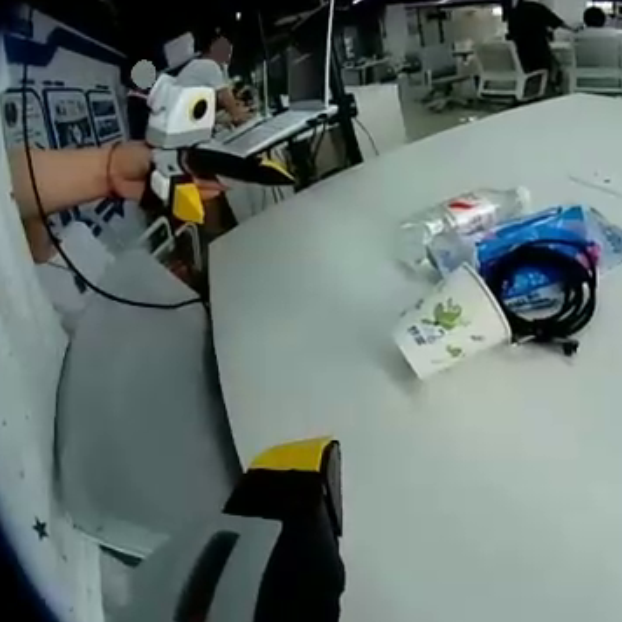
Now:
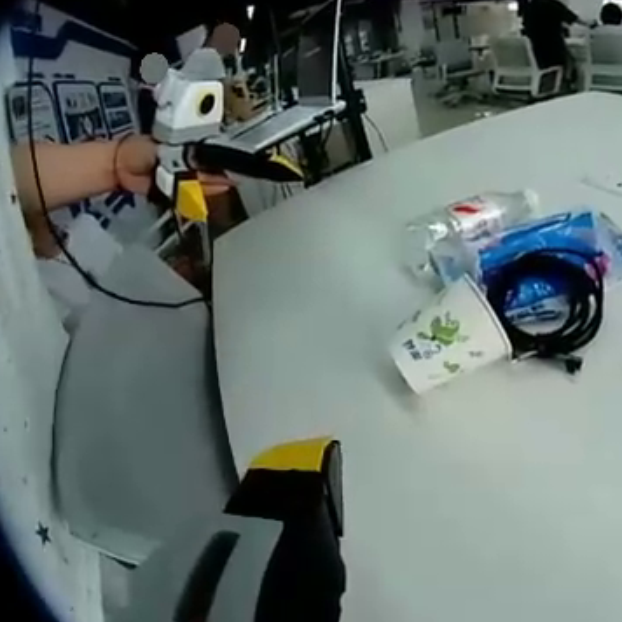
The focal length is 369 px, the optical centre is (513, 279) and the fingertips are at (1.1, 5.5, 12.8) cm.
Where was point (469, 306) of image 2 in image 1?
[470, 292]
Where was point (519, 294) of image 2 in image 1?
[515, 284]
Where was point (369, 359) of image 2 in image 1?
[370, 347]
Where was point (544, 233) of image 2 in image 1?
[536, 226]
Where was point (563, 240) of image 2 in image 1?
[555, 231]
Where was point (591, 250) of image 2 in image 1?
[583, 241]
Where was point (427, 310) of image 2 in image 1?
[429, 297]
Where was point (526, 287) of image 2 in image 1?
[521, 277]
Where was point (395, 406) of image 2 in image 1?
[397, 391]
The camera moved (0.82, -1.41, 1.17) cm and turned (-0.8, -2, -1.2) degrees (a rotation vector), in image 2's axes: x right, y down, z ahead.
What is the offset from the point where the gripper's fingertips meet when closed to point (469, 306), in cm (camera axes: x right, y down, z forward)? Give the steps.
Match in image 1: (470, 292)
Lens distortion: small
Without the rotation = (470, 292) rotated by (0.8, 2, 1.2) degrees = (483, 286)
Disparity in y = 286 - 306 = -20 px
Pixels from centre = 286 - 279 = 7 px
Depth = (focal length * move down - pixels from centre * move ahead) / disparity = (369 * (-1.41) - 7 * 1.17) / (-20) = (-520.29 - 8.19) / (-20) = -528.48 / (-20) = 26.4 cm
Right of the camera = (x - centre x) * depth / focal length = (469 - 513) * 26.4 / 369 = -3.1 cm
Down from the camera = (y - centre y) * depth / focal length = (306 - 279) * 26.4 / 369 = 1.9 cm
From the fingertips = (right, down, depth) - fingertips = (-3.1, 1.9, 26.4) - (1.1, 5.5, 12.8) = (-4.2, -3.6, 13.6) cm
Between the fingers? no
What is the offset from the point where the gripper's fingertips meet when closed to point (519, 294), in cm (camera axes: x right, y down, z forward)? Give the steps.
Match in image 1: (515, 284)
Lens distortion: small
Without the rotation = (515, 284) rotated by (0.8, 2, 1.2) degrees = (528, 279)
Disparity in y = 279 - 294 = -15 px
Pixels from centre = 279 - 279 = 0 px
Depth = (focal length * move down - pixels from centre * move ahead) / disparity = (369 * (-1.41) - 0 * 1.17) / (-15) = (-520.29 - 0) / (-15) = -520.29 / (-15) = 34.7 cm
Right of the camera = (x - centre x) * depth / focal length = (519 - 513) * 34.7 / 369 = 0.6 cm
Down from the camera = (y - centre y) * depth / focal length = (294 - 279) * 34.7 / 369 = 1.4 cm
From the fingertips = (right, down, depth) - fingertips = (0.6, 1.4, 34.7) - (1.1, 5.5, 12.8) = (-0.5, -4.1, 21.9) cm
Between the fingers? no
